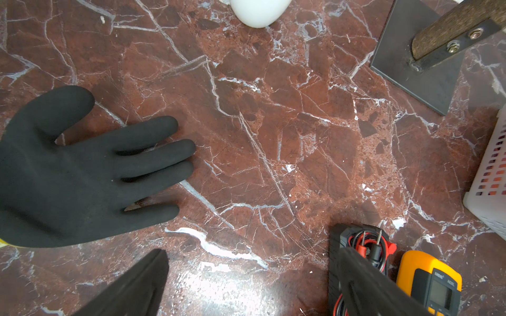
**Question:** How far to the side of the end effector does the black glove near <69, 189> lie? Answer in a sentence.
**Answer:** Laterally, the black glove near <69, 189> lies away from the gripper tips by 16.4 cm left.

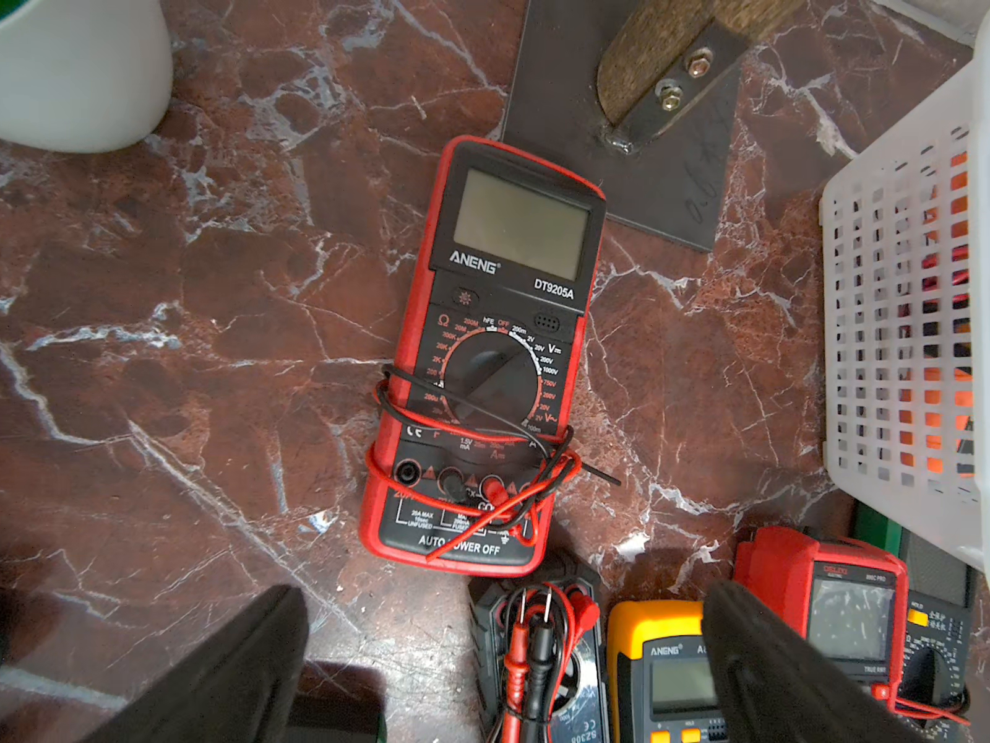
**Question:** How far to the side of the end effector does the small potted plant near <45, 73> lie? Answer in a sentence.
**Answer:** Laterally, the small potted plant near <45, 73> lies away from the gripper tips by 13.8 cm left.

